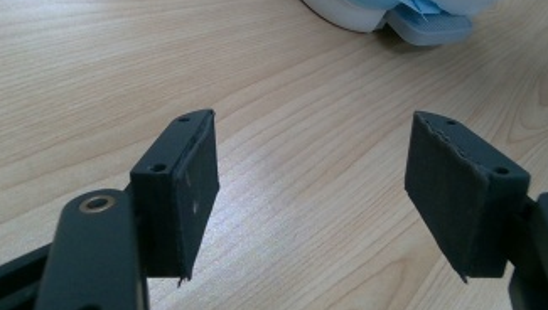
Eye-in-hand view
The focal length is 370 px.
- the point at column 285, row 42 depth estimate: 9.9 inches
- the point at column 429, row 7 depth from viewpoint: 9.6 inches
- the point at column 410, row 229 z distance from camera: 7.5 inches
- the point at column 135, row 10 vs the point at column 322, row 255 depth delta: 2.3 inches
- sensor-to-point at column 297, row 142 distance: 8.1 inches
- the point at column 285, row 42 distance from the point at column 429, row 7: 4.0 inches
